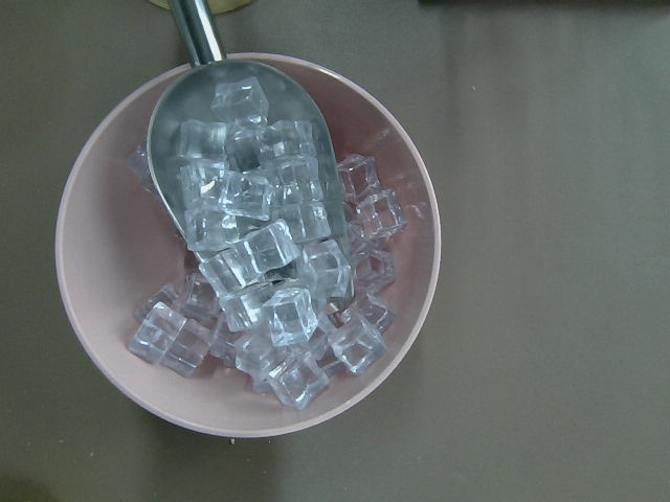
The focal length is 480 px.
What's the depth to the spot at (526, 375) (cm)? 33.9 cm
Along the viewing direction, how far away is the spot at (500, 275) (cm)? 34.4 cm
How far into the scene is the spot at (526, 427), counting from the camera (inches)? 13.2 in
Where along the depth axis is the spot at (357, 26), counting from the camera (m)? 0.360 m
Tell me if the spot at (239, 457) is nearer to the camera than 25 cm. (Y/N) N
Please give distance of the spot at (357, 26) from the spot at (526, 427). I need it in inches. 12.3 in
